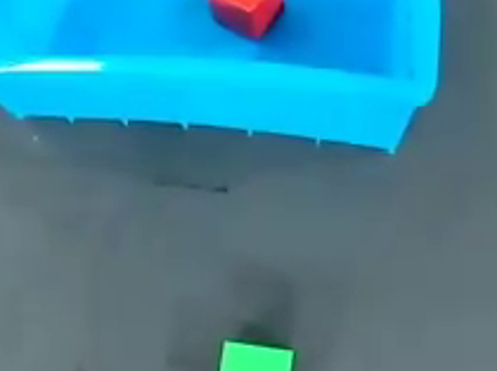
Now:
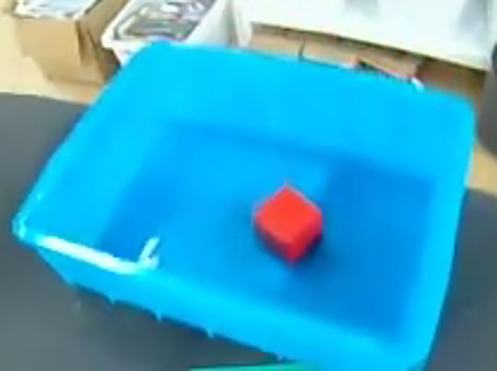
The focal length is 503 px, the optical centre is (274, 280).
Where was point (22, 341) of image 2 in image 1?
out of view
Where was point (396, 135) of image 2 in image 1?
out of view
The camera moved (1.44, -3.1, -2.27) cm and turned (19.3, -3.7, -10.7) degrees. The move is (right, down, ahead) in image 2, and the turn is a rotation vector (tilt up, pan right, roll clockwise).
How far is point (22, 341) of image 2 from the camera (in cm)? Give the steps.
Same point in image 1: out of view, so can't triangulate
Depth ≈ 29.2 cm
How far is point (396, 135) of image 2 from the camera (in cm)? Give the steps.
Same point in image 1: out of view, so can't triangulate
Depth ≈ 30.7 cm
